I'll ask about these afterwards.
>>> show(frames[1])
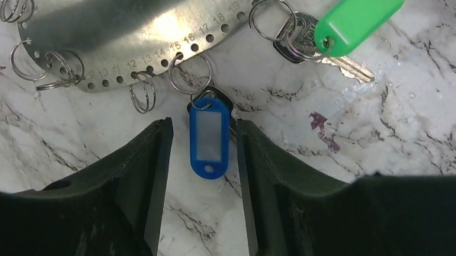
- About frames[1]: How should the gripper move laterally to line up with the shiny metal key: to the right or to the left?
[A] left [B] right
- B
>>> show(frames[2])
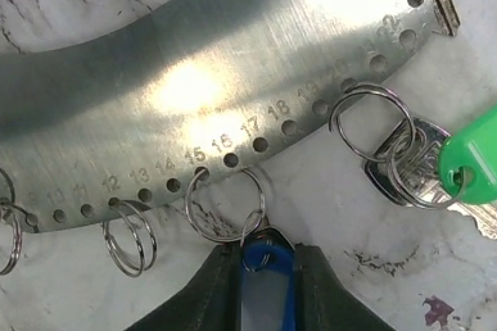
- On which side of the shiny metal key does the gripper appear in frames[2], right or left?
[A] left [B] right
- A
